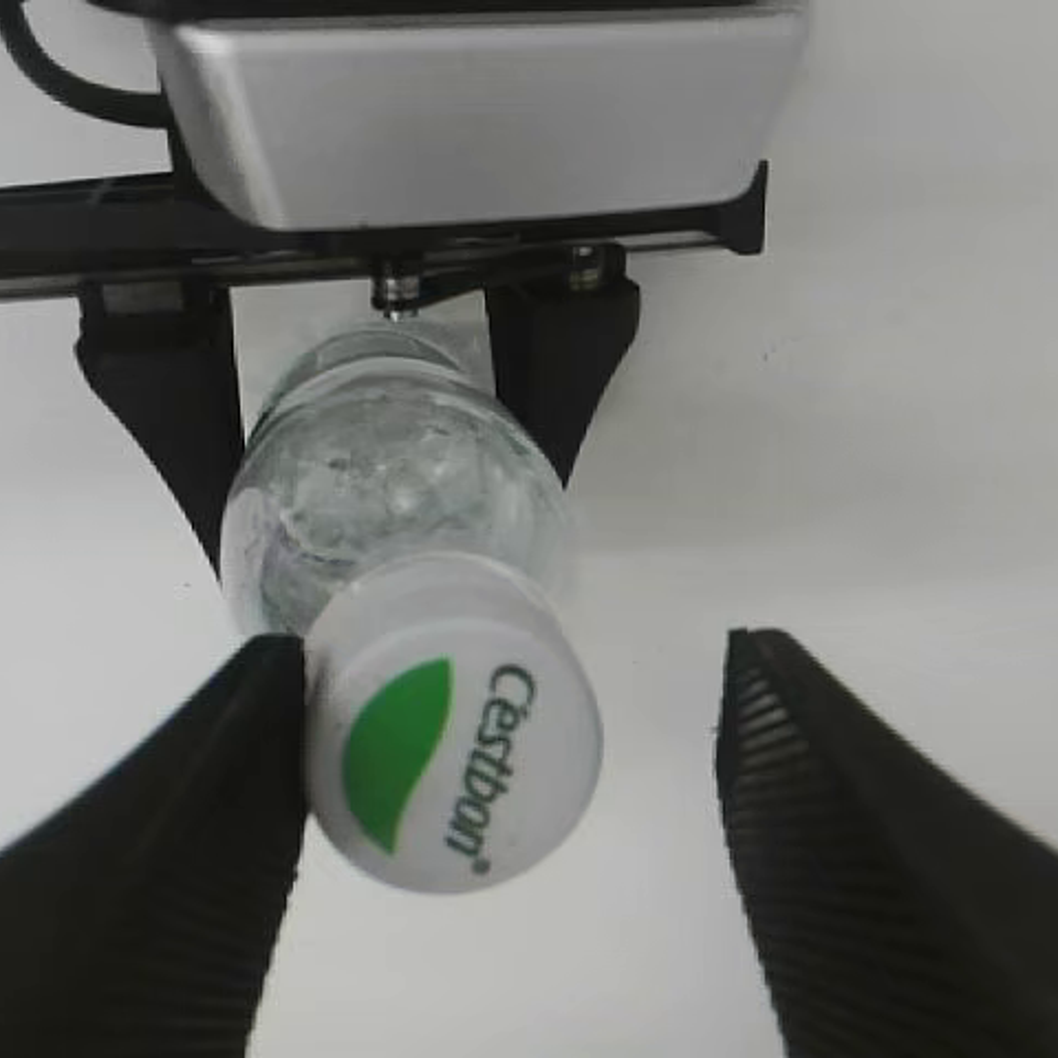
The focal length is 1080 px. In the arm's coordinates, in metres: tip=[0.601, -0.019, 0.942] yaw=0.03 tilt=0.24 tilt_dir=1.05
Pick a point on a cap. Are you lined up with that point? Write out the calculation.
Cap: at (457, 737)
Spot straight below the gripper: (521, 714)
Offset right in the image: about -0.008 m
Offset up in the image: about 0.003 m
Image right, in the arm's axes = (cos(yaw), sin(yaw)) = (cos(0.03), sin(0.03)) = (1.000, 0.030)
Image up, in the arm's axes = (-sin(yaw), cos(yaw)) = (-0.030, 1.000)
Move = offset right * image right + offset up * image up = -0.008 * (1.000, 0.030) + 0.003 * (-0.030, 1.000) = (-0.008, 0.003) m
New position = tip + move = (0.601, -0.019) + (-0.008, 0.003) = (0.593, -0.016) m
Distance to move = sqrt((-0.008)^2 + 0.003^2) = 0.009 m
Lined up (within 0.02 m)? 0.009 < 0.02, so yes
